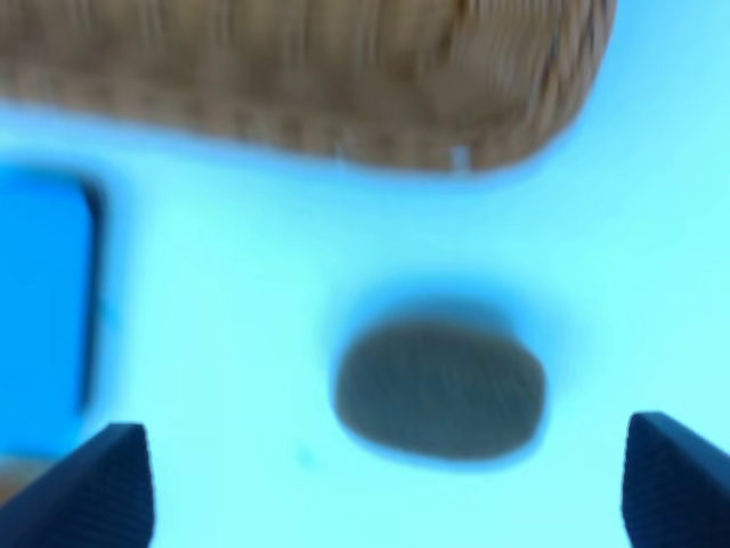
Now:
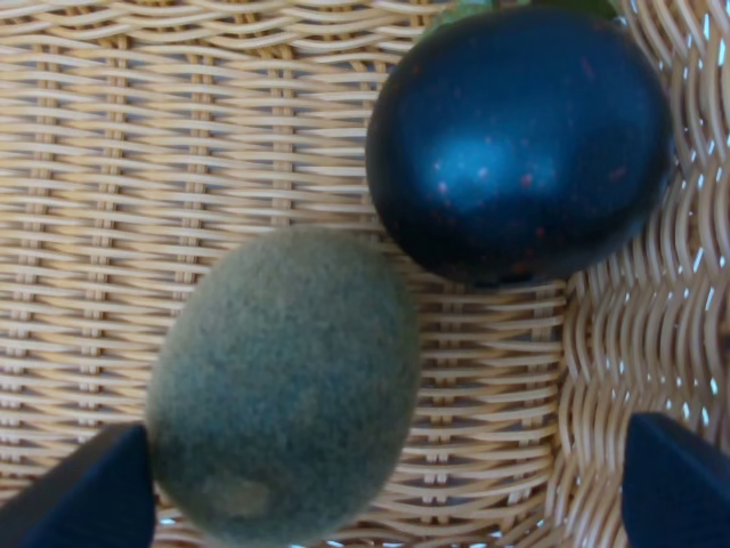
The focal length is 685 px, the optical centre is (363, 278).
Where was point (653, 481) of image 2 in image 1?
on the gripper
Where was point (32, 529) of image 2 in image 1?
on the gripper
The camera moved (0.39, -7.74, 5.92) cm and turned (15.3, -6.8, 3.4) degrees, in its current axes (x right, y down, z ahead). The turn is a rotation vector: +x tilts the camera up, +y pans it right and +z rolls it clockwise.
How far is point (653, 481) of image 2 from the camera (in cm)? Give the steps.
In image 1: it moves with the camera, so can't triangulate
Depth by eye ≈ 11.6 cm
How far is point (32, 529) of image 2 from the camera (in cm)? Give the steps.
In image 1: it moves with the camera, so can't triangulate
Depth by eye ≈ 8.8 cm
